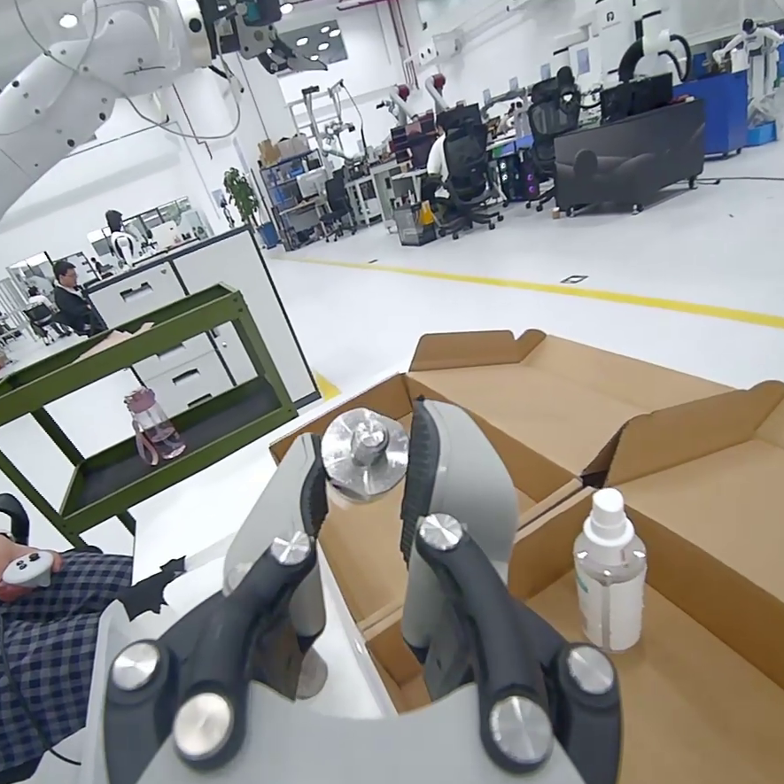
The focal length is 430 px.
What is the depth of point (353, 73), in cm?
614.9
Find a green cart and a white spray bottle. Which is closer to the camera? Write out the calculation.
Green cart: pixel (112, 360), depth ≈ 92.8 cm
White spray bottle: pixel (609, 580), depth ≈ 24.2 cm
Compare the depths: 24.2 < 92.8
Closer: white spray bottle
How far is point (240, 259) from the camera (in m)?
1.859
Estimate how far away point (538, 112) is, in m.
3.653
